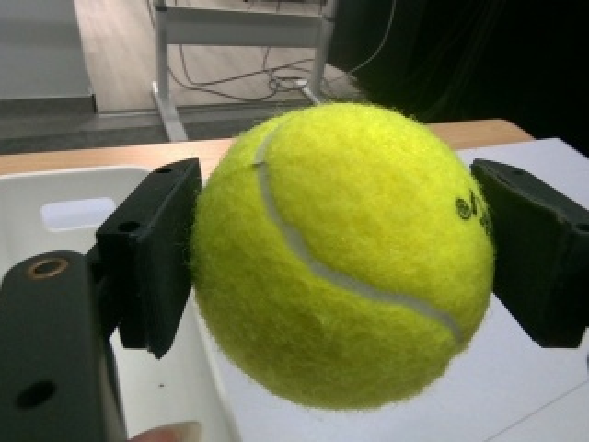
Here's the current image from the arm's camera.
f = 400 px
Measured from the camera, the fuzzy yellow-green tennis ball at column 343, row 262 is 5.9 cm away.
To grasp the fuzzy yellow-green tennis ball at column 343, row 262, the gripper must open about 5.4 cm.
